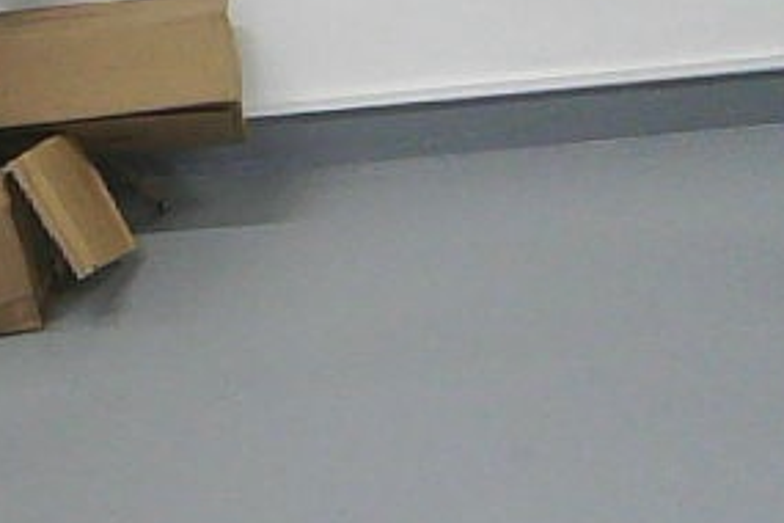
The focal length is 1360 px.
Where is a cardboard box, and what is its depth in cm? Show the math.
Position in the image: (133, 75)
Edge pixels: (82, 7), (96, 149)
Size in the image = √((96 − 82)² + (149 − 7)²) = 143 px
Physical size ≈ 24.0 cm
Distance from the camera = focal length × physical size / size in the image = 1360 × 24.0 / 143 = 228.3 cm
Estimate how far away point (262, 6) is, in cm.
238.3
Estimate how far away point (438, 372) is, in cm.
184.3
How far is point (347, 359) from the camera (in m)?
1.906
